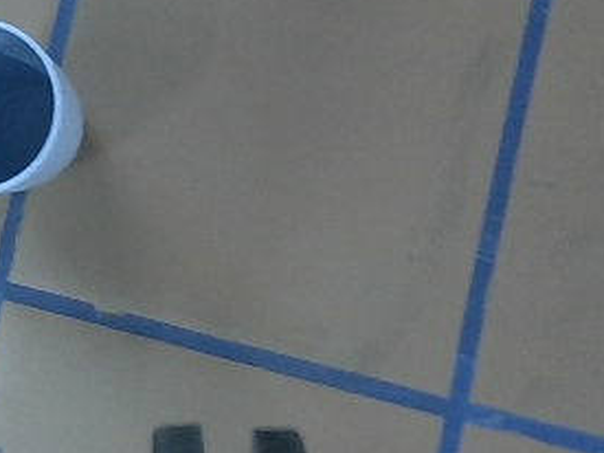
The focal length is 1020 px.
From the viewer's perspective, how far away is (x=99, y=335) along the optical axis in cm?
54.0

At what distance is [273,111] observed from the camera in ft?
1.769

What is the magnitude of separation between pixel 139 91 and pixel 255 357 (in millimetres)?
152

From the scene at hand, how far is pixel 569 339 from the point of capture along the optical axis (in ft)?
1.774

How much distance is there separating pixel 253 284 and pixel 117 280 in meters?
0.072

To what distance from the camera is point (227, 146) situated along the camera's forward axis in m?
0.539

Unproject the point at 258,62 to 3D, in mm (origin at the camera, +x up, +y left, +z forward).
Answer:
(87, 23, 539)

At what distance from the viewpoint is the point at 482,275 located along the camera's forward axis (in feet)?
1.773

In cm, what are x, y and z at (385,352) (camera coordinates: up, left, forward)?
(-6.3, -4.1, 54.0)

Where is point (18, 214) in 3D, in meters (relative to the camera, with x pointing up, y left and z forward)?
(0.006, 0.152, 0.540)

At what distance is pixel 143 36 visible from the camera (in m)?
0.539

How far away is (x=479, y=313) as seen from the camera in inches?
21.27

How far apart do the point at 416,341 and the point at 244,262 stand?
0.311 ft

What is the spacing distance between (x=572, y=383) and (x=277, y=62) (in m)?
0.217

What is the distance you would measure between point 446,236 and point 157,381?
0.167 meters

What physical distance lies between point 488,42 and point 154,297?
218 millimetres

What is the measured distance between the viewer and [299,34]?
53.9cm

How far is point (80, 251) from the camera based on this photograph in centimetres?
54.0
